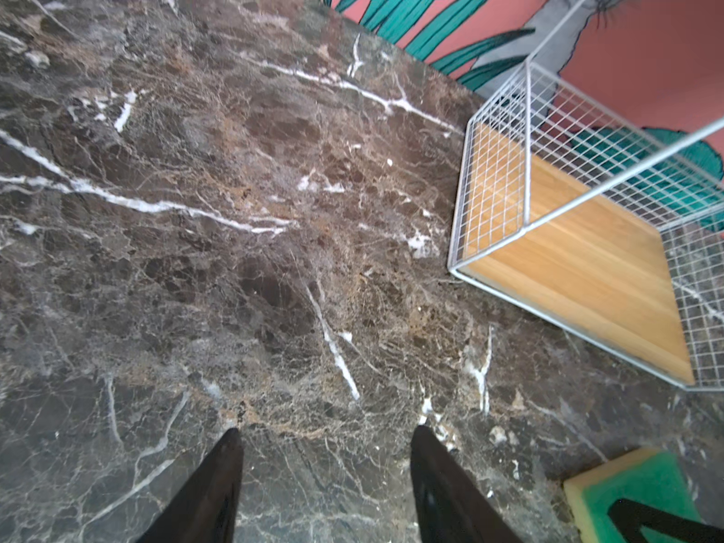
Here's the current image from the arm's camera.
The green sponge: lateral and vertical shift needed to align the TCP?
Approximately 10.5 inches to the right and 6.8 inches down.
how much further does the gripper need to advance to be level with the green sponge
Looks like 3.6 inches.
